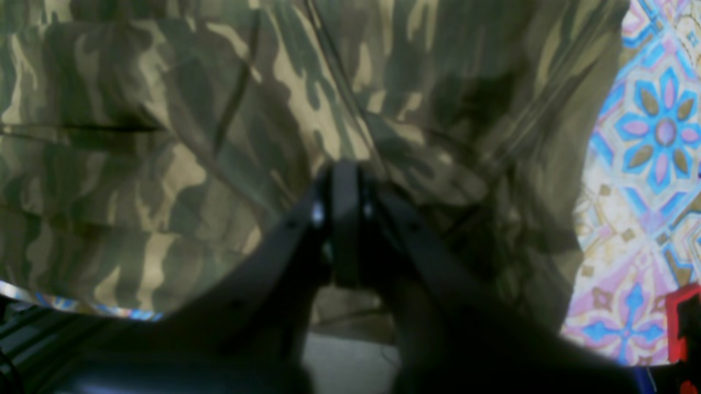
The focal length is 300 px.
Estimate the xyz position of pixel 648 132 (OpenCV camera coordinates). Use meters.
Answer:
(0.183, -0.040, 0.182)

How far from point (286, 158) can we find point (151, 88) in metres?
0.090

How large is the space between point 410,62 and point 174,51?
139 mm

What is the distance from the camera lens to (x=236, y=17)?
0.569ft

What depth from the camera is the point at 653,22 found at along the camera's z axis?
0.175m

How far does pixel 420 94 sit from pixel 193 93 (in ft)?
0.428

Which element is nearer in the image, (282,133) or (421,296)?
(421,296)

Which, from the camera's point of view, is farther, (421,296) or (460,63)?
(460,63)

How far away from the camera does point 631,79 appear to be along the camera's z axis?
0.179m

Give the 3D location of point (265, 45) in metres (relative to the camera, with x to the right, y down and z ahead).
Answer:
(-0.050, -0.088, 0.174)

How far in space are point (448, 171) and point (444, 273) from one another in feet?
0.367

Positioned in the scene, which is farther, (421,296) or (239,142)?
(239,142)

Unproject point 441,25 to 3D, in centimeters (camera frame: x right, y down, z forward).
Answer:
(5.2, -9.8, 17.1)

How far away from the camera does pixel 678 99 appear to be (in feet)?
0.590

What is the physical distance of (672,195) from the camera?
0.187 metres

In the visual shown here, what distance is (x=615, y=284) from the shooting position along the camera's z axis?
19.2 centimetres

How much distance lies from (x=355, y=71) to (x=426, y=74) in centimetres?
4.1

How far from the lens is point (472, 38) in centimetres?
16.9

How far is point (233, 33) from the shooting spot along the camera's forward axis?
175mm

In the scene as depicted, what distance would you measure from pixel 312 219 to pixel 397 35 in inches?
5.51

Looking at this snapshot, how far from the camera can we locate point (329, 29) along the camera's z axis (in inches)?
6.75
